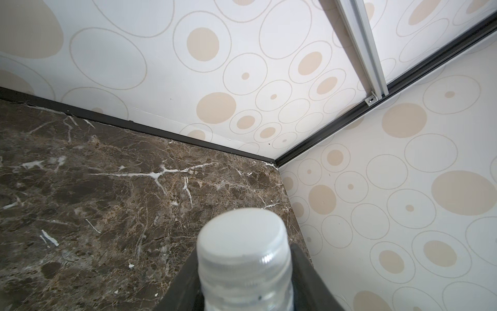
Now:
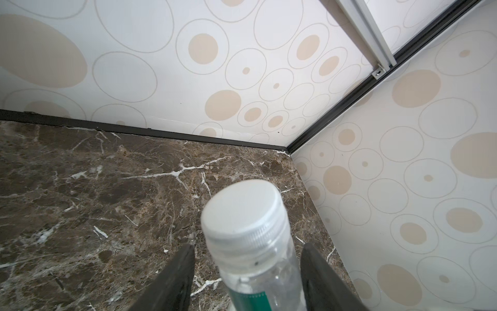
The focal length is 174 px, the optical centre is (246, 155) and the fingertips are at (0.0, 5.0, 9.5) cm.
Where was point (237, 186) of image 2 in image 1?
[241, 211]
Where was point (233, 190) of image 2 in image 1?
[237, 214]
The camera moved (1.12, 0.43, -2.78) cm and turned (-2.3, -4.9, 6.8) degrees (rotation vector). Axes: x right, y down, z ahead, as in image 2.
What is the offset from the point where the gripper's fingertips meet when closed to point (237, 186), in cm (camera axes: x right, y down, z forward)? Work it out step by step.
Same point in image 1: (241, 211)
Lens distortion: small
Without the rotation = (241, 211) rotated by (2.3, 4.9, -6.8) degrees = (262, 203)
Parallax in x = 262 − 237 = 25 px
Pixels from centre = 262 − 246 = 16 px
Depth = (focal length × move right − pixels from centre × move ahead) / parallax = (174 × 1.12 − 16 × (-2.78)) / 25 = (194.88 − (-44.48)) / 25 = 239.36 / 25 = 9.6 cm
Right of the camera = (x − centre x) × depth / focal length = (237 − 246) × 9.6 / 174 = -0.5 cm
Down from the camera = (y − centre y) × depth / focal length = (186 − 155) × 9.6 / 174 = 1.7 cm
Offset = (right, down, depth) − fingertips = (-0.5, 1.7, 9.6) − (0.0, 5.0, 9.5) = (-0.5, -3.3, 0.1) cm
Would the fingertips close on that exact spot? no
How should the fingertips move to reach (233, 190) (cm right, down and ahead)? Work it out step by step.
Same point in image 1: (237, 214)
Lens distortion: small
Without the rotation = (237, 214) rotated by (2.3, 4.9, -6.8) degrees = (258, 206)
Parallax in x = 258 − 233 = 25 px
Pixels from centre = 258 − 246 = 12 px
Depth = (focal length × move right − pixels from centre × move ahead) / parallax = (174 × 1.12 − 12 × (-2.78)) / 25 = (194.88 − (-33.36)) / 25 = 228.24 / 25 = 9.1 cm
Right of the camera = (x − centre x) × depth / focal length = (233 − 246) × 9.1 / 174 = -0.7 cm
Down from the camera = (y − centre y) × depth / focal length = (190 − 155) × 9.1 / 174 = 1.8 cm
Offset = (right, down, depth) − fingertips = (-0.7, 1.8, 9.1) − (0.0, 5.0, 9.5) = (-0.7, -3.2, -0.4) cm
Would the fingertips close on that exact spot? no
